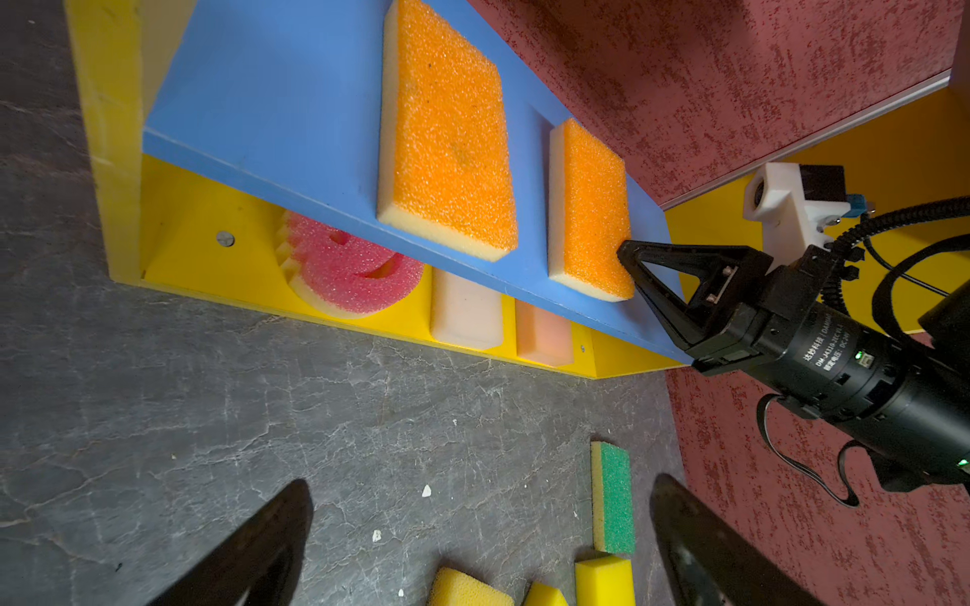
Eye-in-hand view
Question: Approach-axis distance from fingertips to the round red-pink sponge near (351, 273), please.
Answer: The forward distance from the fingertips along the gripper's axis to the round red-pink sponge near (351, 273) is 158 millimeters.

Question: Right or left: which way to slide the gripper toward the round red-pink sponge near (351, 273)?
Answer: To center on the round red-pink sponge near (351, 273), the arm must translate left.

